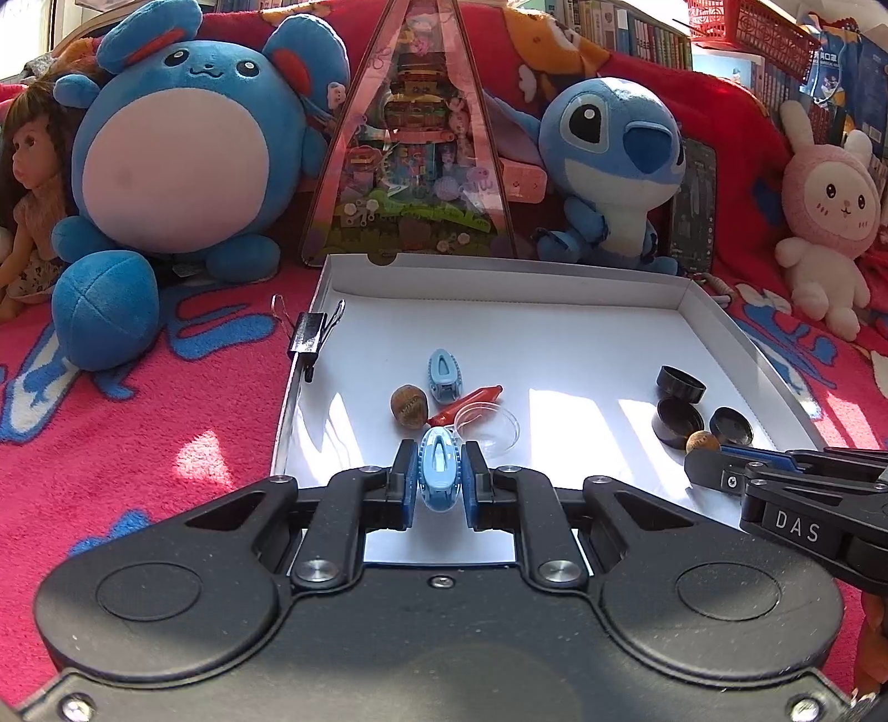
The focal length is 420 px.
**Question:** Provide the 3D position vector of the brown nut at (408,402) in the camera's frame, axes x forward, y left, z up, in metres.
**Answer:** [0.196, 0.015, -0.025]

